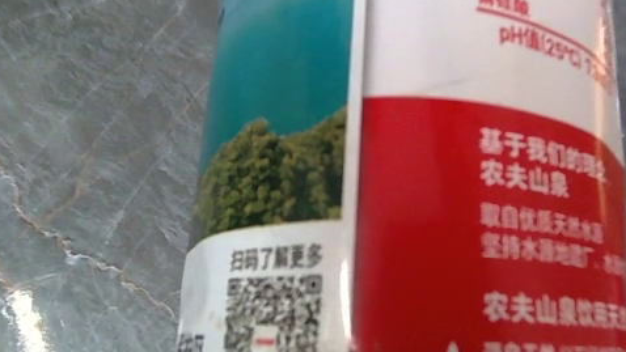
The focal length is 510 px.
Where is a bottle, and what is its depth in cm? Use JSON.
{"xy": [406, 346], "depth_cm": 4.7}
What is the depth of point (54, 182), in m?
0.129
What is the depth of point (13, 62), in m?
0.138
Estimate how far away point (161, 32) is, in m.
0.145
